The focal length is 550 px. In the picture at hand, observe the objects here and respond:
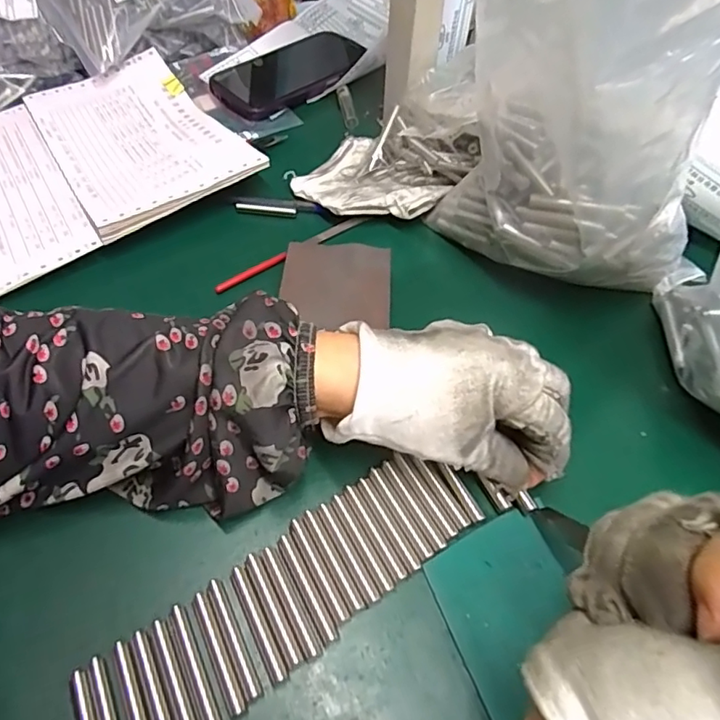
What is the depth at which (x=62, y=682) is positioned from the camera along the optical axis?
23.7cm

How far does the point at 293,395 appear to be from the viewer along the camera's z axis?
248mm

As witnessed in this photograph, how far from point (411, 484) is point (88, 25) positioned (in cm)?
53.3

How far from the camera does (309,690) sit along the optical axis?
0.802 feet

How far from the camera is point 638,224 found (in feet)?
1.058

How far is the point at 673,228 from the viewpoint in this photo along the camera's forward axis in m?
0.338

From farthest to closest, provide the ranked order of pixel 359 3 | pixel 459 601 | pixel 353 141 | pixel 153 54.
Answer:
pixel 359 3, pixel 153 54, pixel 353 141, pixel 459 601

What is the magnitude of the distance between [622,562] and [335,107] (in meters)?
0.458

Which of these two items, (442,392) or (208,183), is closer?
(442,392)

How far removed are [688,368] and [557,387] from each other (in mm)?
96

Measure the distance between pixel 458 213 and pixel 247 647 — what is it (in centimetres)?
28.8

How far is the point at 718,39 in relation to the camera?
9.87 inches

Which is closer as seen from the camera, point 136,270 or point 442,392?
point 442,392

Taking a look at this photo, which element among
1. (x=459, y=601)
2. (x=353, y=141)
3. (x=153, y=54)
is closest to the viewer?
(x=459, y=601)

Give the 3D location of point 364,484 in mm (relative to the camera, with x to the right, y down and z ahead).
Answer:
(0, 61, 290)

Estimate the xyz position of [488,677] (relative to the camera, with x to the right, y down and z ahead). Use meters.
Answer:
(0.050, 0.127, 0.252)

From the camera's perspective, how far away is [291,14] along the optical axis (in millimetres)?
580

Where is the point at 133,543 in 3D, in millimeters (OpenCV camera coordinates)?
(-112, 89, 273)

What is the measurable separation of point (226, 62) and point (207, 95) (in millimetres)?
41

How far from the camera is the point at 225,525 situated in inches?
10.96

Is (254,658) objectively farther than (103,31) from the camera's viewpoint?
No

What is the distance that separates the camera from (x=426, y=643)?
0.258m

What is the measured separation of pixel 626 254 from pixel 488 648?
0.218 meters
